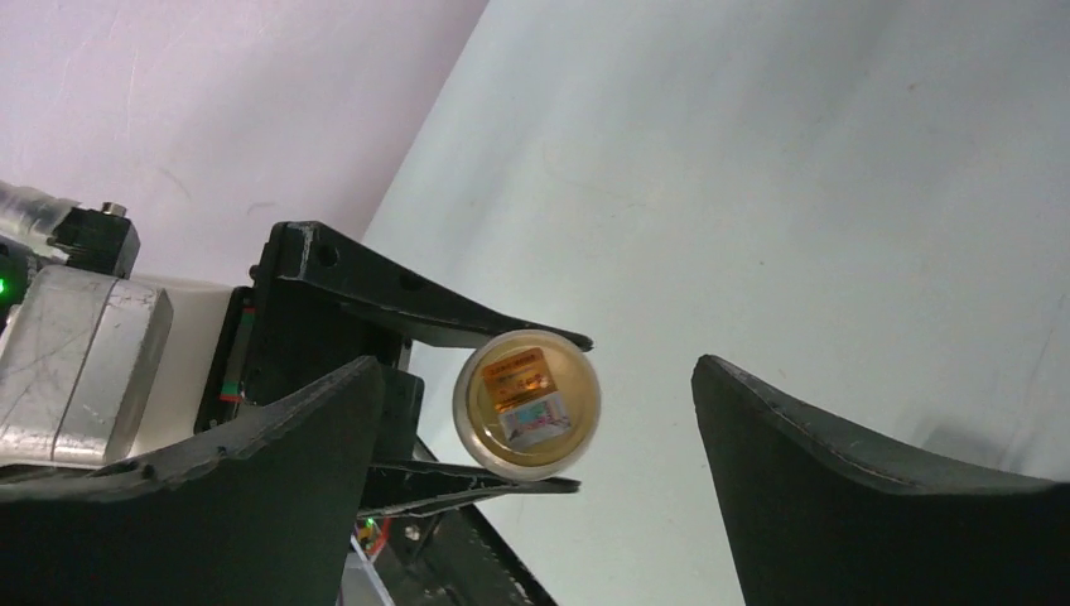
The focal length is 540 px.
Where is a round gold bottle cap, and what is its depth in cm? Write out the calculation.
Position in the image: (525, 392)
Edge pixels: (526, 330), (526, 480)
Size in pixels = 480 − 330 = 150 px
Real size ≈ 5.3 cm
Depth = focal length × real size ÷ size in pixels = 540 × 5.3 ÷ 150 = 19.1 cm
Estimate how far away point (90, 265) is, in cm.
12.7
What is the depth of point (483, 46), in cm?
68.1
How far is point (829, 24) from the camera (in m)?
0.41
